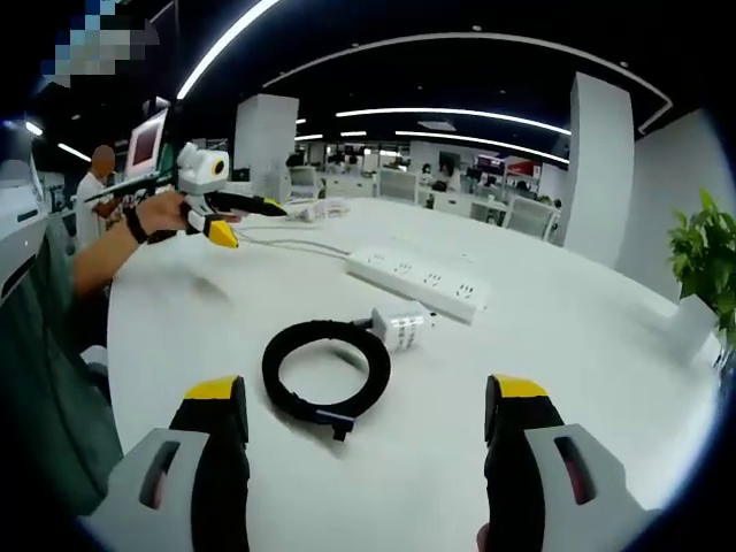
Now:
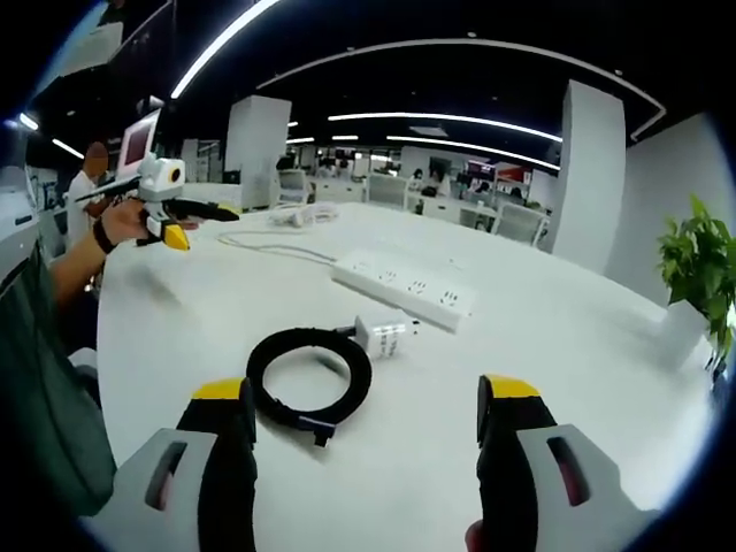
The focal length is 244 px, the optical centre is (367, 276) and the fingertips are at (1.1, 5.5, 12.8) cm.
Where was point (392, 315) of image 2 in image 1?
[409, 307]
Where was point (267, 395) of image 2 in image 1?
[284, 388]
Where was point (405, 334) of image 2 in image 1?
[423, 325]
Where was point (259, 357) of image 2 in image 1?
[274, 350]
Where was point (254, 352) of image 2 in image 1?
[270, 345]
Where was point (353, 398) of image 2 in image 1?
[372, 391]
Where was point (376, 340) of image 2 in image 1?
[394, 332]
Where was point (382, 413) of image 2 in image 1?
[400, 406]
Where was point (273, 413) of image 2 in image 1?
[290, 407]
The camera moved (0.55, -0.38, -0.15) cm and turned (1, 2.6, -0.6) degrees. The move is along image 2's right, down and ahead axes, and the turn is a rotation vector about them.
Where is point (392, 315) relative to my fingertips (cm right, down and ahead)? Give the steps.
Same point in image 1: (409, 307)
Lens distortion: small
With the camera's turn undone = (409, 307) rotated by (-1, -2.6, 0.6) degrees = (397, 311)
Disparity in x = 397 − 392 = 5 px, too small to triangulate
Depth by eye ≈ 23.1 cm
Right of the camera = (x − centre x) × depth / focal length = (392 − 367) × 23.1 / 244 = 2.4 cm
Down from the camera = (y − centre y) × depth / focal length = (315 − 276) × 23.1 / 244 = 3.7 cm
From the fingertips = (right, down, depth) − fingertips = (2.4, 3.7, 23.1) − (1.1, 5.5, 12.8) = (1.3, -1.8, 10.3) cm
Would the fingertips close on that exact spot? no
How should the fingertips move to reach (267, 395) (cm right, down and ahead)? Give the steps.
Same point in image 1: (284, 388)
Lens distortion: too large to triangulate
Depth by eye ≈ 14.6 cm
Right of the camera ≈ -7.0 cm
Down from the camera ≈ 8.4 cm
From the fingertips = (right, down, depth) − fingertips = (-7.0, 8.4, 14.6) − (1.1, 5.5, 12.8) = (-8.1, 2.9, 1.8) cm
Would the fingertips close on that exact spot? no
